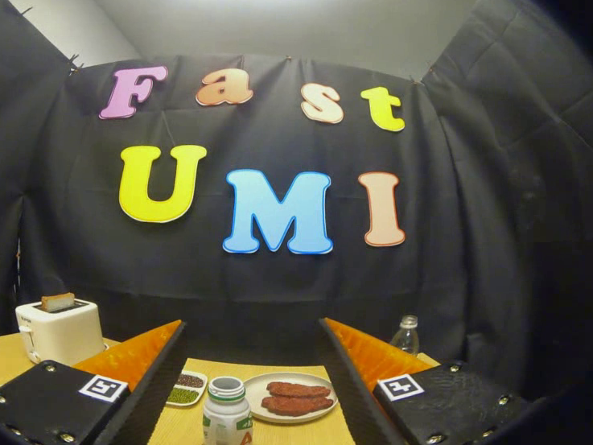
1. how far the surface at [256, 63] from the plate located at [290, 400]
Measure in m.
approx 1.264 m
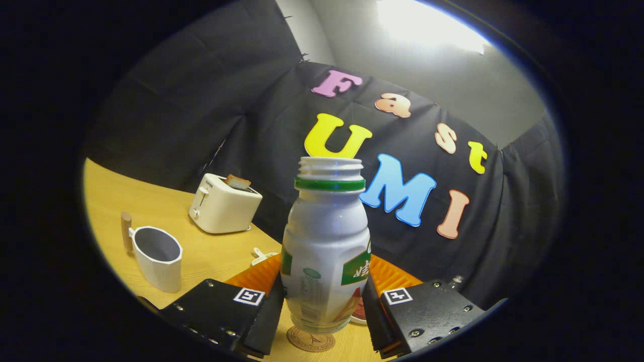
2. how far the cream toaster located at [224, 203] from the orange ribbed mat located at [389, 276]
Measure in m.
approx 0.420 m
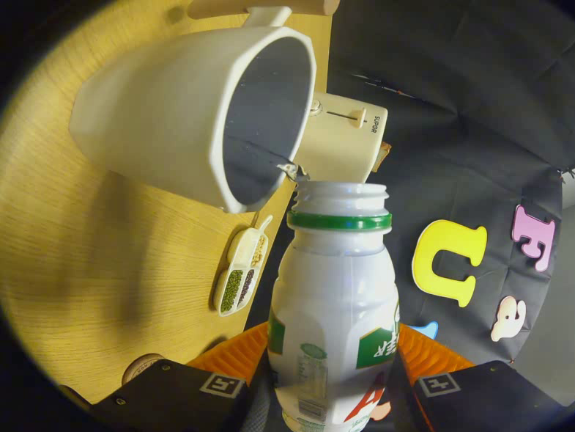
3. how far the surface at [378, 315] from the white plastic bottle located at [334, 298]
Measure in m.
approx 0.020 m
